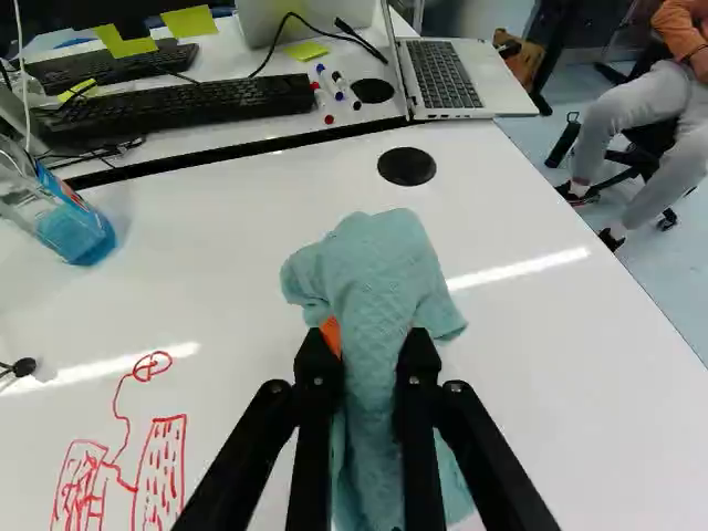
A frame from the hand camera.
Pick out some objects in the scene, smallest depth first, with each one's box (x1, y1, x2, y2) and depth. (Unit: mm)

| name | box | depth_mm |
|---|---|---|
| yellow sticky note | [93, 24, 157, 59] | 420 |
| yellow sticky note | [160, 6, 218, 38] | 427 |
| black keyboard | [46, 74, 315, 140] | 439 |
| black keyboard | [405, 40, 483, 108] | 500 |
| silver laptop | [381, 0, 539, 121] | 504 |
| whiteboard marker | [332, 71, 362, 111] | 505 |
| whiteboard marker | [316, 63, 344, 102] | 510 |
| black keyboard | [25, 39, 198, 95] | 528 |
| yellow sticky note | [283, 41, 329, 62] | 590 |
| black office chair | [545, 39, 678, 231] | 1169 |
| brown bag | [493, 29, 545, 91] | 1671 |

